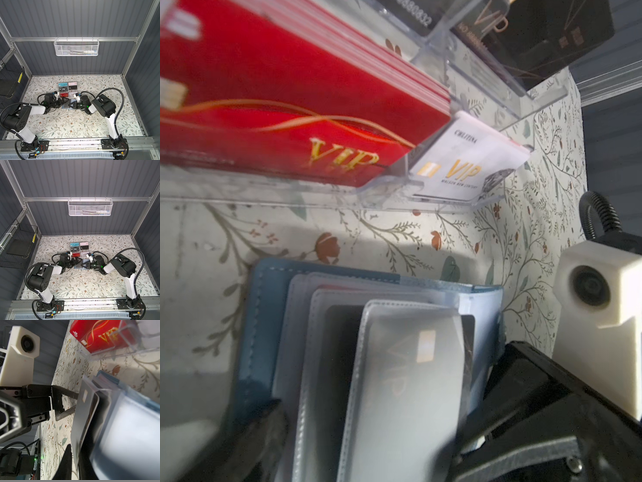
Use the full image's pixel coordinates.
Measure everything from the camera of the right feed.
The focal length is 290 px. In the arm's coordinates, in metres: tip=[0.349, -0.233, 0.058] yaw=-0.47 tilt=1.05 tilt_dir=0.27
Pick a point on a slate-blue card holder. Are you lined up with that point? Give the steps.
Slate-blue card holder: pixel (257, 331)
Spot straight below the gripper: (392, 407)
Gap right in the image ≈ -0.036 m
Gap up in the image ≈ 0.027 m
Image right, in the arm's axes = (cos(yaw), sin(yaw)) = (cos(-0.47), sin(-0.47)) = (0.892, -0.453)
Image up, in the arm's axes = (-sin(yaw), cos(yaw)) = (0.453, 0.892)
Move = gap right × image right + gap up × image up = -0.036 × (0.892, -0.453) + 0.027 × (0.453, 0.892) = (-0.020, 0.040) m
New position = tip + move = (0.349, -0.233) + (-0.020, 0.040) = (0.329, -0.193) m
Length of the move = √((-0.020)² + 0.040²) = 0.045 m
Lined up (within 0.02 m)? 0.045 ≥ 0.02, so no
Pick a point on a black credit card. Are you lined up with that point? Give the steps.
Black credit card: pixel (413, 366)
Spot straight below the gripper: (392, 407)
Gap right in the image ≈ 0.008 m
Gap up in the image ≈ 0.012 m
Image right, in the arm's axes = (cos(yaw), sin(yaw)) = (cos(-0.47), sin(-0.47)) = (0.892, -0.453)
Image up, in the arm's axes = (-sin(yaw), cos(yaw)) = (0.453, 0.892)
Move = gap right × image right + gap up × image up = 0.008 × (0.892, -0.453) + 0.012 × (0.453, 0.892) = (0.013, 0.007) m
New position = tip + move = (0.349, -0.233) + (0.013, 0.007) = (0.362, -0.226) m
Length of the move = √(0.013² + 0.007²) = 0.015 m
Lined up (within 0.02 m)? 0.015 < 0.02, so yes
